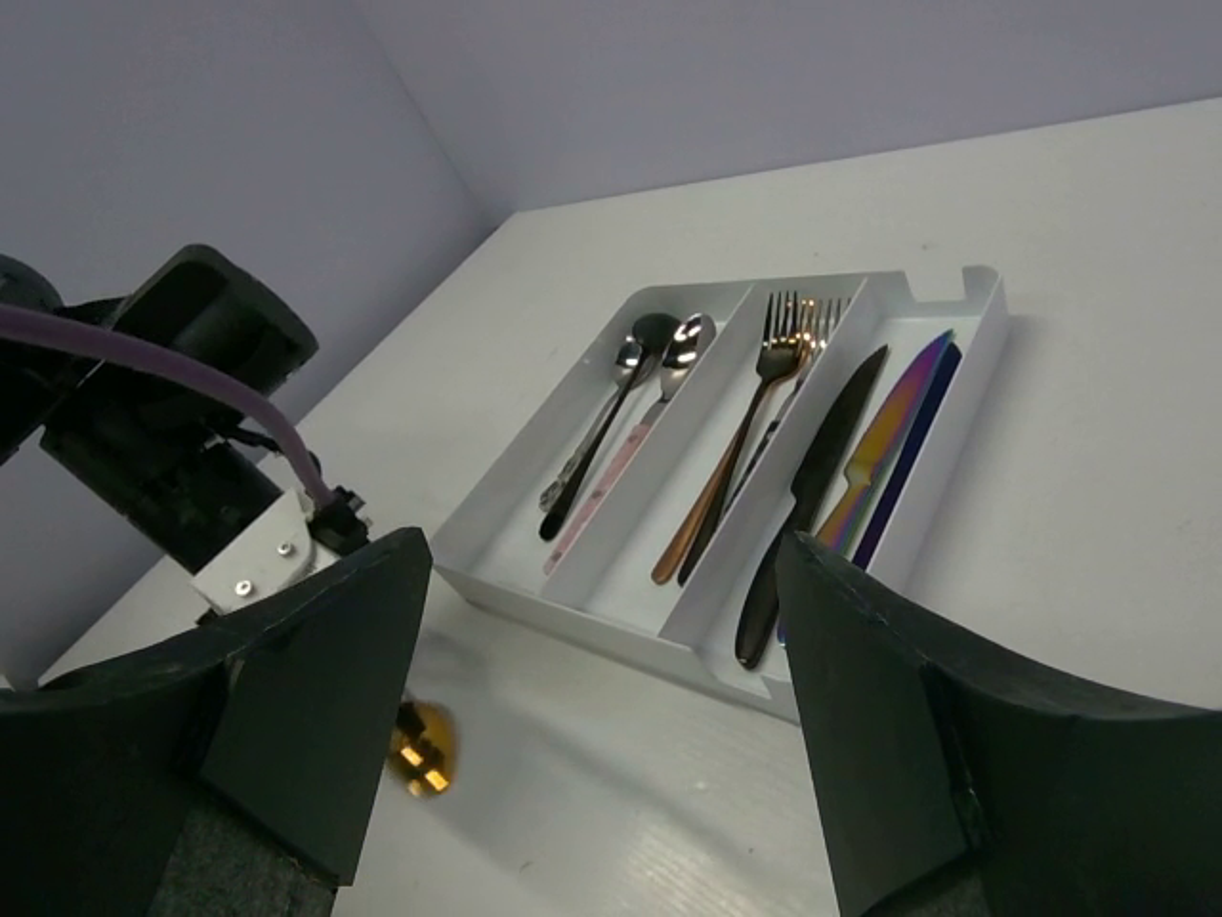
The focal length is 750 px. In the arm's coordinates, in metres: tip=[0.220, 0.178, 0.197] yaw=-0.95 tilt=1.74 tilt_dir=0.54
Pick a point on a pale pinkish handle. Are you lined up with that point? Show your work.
Pale pinkish handle: at (638, 434)
Where the gripper would land if lowered vertically: (860, 889)
Gap right in the picture ≈ -0.074 m
Gap up in the picture ≈ 0.276 m
Picture right, in the arm's axes = (cos(yaw), sin(yaw)) = (cos(-0.95), sin(-0.95)) = (0.582, -0.813)
Picture up, in the arm's axes = (-sin(yaw), cos(yaw)) = (0.813, 0.582)
Move = gap right * picture right + gap up * picture up = -0.074 * (0.582, -0.813) + 0.276 * (0.813, 0.582) = (0.181, 0.221) m
New position = tip + move = (0.220, 0.178) + (0.181, 0.221) = (0.401, 0.399) m
Length of the move = sqrt(0.181^2 + 0.221^2) = 0.286 m
Lined up (within 0.02 m)? 0.286 >= 0.02, so no
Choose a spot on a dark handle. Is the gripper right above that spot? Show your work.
Dark handle: at (558, 514)
Where the gripper would land if lowered vertically: (860, 889)
Gap right in the picture ≈ -0.131 m
Gap up in the picture ≈ 0.230 m
Picture right, in the arm's axes = (cos(yaw), sin(yaw)) = (cos(-0.95), sin(-0.95)) = (0.582, -0.813)
Picture up, in the arm's axes = (-sin(yaw), cos(yaw)) = (0.813, 0.582)
Move = gap right * picture right + gap up * picture up = -0.131 * (0.582, -0.813) + 0.230 * (0.813, 0.582) = (0.111, 0.240) m
New position = tip + move = (0.220, 0.178) + (0.111, 0.240) = (0.331, 0.418) m
Length of the move = sqrt(0.111^2 + 0.240^2) = 0.264 m
Lined up (within 0.02 m)? 0.264 >= 0.02, so no
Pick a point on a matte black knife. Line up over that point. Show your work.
Matte black knife: at (816, 472)
Where the gripper would land if lowered vertically: (860, 889)
Gap right in the picture ≈ 0.025 m (measured in the arm's xy plane; from this camera angle, the point appears left of the landing spot)
Gap up in the picture ≈ 0.193 m
Picture right, in the arm's axes = (cos(yaw), sin(yaw)) = (cos(-0.95), sin(-0.95)) = (0.582, -0.813)
Picture up, in the arm's axes = (-sin(yaw), cos(yaw)) = (0.813, 0.582)
Move = gap right * picture right + gap up * picture up = 0.025 * (0.582, -0.813) + 0.193 * (0.813, 0.582) = (0.171, 0.092) m
New position = tip + move = (0.220, 0.178) + (0.171, 0.092) = (0.391, 0.270) m
Length of the move = sqrt(0.171^2 + 0.092^2) = 0.194 m
Lined up before the move (within 0.02 m)? 0.194 >= 0.02, so no
